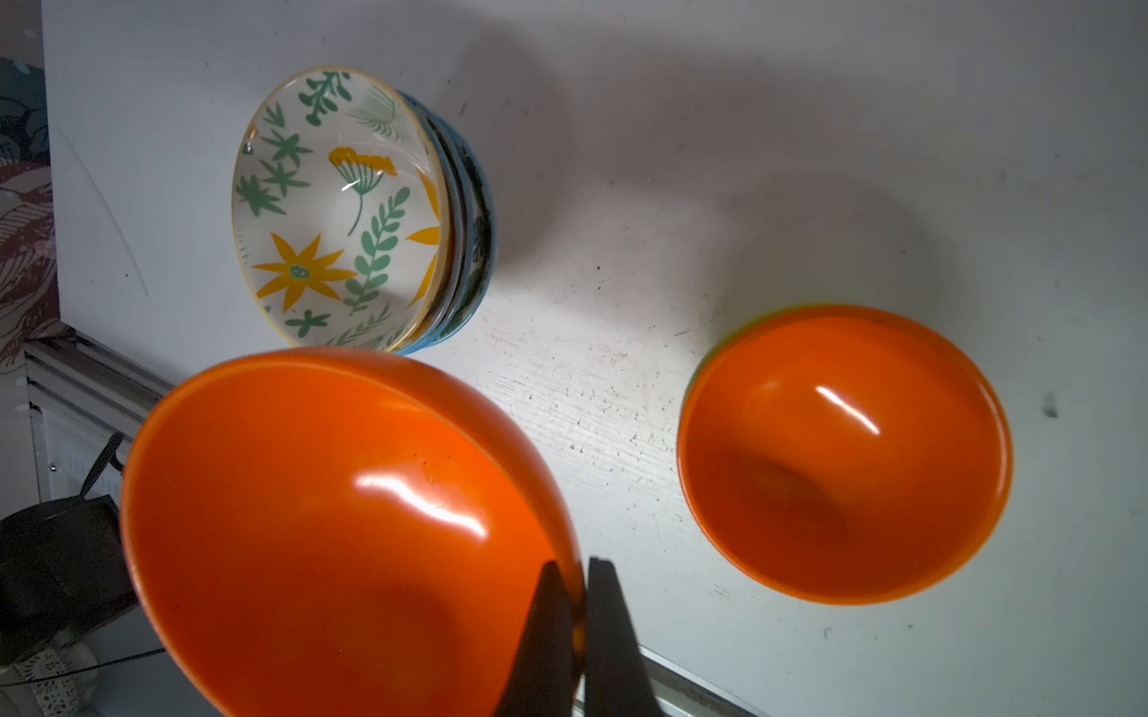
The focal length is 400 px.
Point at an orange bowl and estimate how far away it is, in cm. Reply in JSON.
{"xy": [846, 449], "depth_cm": 19.8}
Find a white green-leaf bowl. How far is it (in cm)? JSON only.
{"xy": [341, 200], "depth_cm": 21.2}
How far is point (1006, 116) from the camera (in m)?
0.176
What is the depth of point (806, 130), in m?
0.198
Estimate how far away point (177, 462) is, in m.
0.090
